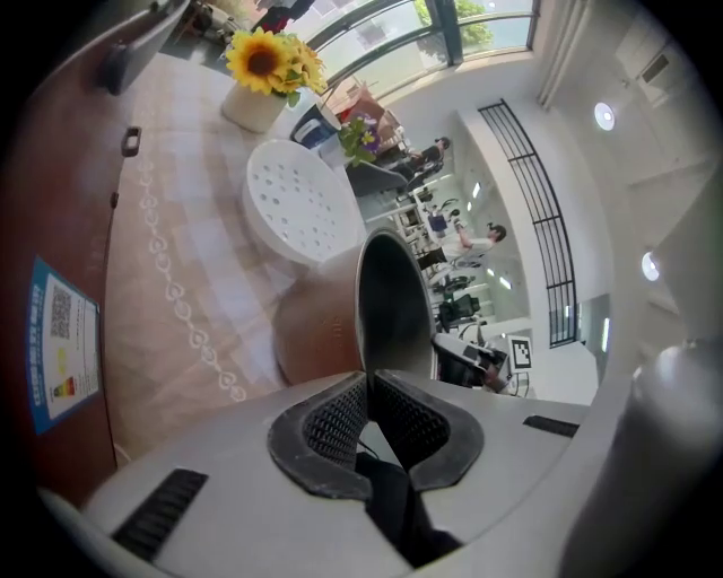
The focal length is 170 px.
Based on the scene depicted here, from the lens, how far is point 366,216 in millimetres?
2282

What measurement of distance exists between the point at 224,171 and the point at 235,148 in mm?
53

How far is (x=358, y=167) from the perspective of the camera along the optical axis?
0.749 metres

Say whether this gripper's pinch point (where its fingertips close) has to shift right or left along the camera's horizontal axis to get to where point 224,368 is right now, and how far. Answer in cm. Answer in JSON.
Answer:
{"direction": "left", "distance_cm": 15.3}

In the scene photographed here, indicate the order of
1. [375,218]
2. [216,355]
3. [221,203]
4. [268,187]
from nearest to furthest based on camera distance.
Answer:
[216,355] < [221,203] < [268,187] < [375,218]

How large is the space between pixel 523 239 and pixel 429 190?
370.7 centimetres

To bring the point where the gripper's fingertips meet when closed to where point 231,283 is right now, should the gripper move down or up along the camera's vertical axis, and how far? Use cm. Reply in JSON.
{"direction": "up", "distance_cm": 5.7}

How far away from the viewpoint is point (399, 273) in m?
0.281

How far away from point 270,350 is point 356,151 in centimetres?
41.2

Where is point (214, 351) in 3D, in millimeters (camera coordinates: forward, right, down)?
(130, -152, 64)

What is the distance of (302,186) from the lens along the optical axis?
11.01 inches

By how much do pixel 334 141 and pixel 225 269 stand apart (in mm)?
363

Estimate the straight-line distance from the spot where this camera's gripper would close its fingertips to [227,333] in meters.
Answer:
0.158

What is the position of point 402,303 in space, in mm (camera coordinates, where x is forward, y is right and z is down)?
(289, 60, 27)

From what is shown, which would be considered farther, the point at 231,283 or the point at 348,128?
the point at 348,128

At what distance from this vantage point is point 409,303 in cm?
28.6

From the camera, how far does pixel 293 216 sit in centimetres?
25.4

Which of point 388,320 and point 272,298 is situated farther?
point 388,320

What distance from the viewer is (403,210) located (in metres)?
1.928

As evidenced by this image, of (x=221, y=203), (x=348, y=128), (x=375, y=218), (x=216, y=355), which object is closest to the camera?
(x=216, y=355)

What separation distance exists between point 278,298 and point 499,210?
4.757 meters

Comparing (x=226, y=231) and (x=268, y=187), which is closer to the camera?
(x=226, y=231)

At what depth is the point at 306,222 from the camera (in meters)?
0.274

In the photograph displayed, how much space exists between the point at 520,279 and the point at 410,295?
4.578 meters

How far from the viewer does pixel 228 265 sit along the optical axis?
0.528ft

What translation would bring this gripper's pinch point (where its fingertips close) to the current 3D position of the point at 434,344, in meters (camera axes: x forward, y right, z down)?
(0.146, 0.099, 0.038)

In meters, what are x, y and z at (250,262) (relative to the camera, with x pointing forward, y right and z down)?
(0.184, -0.143, -0.031)
